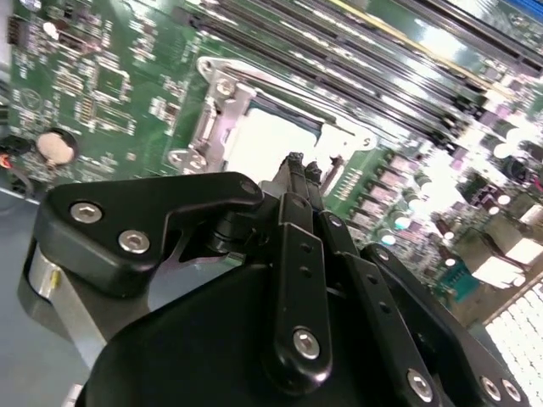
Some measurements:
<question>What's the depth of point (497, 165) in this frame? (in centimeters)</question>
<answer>18.9 centimeters.</answer>
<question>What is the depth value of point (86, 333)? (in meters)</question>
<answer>0.066 meters.</answer>
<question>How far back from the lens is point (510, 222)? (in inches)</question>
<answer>7.6 inches.</answer>
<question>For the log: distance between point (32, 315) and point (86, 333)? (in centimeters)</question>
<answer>2.5 centimeters.</answer>
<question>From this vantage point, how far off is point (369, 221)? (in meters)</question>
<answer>0.211 meters.</answer>
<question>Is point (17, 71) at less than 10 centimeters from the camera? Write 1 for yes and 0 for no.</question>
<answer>0</answer>
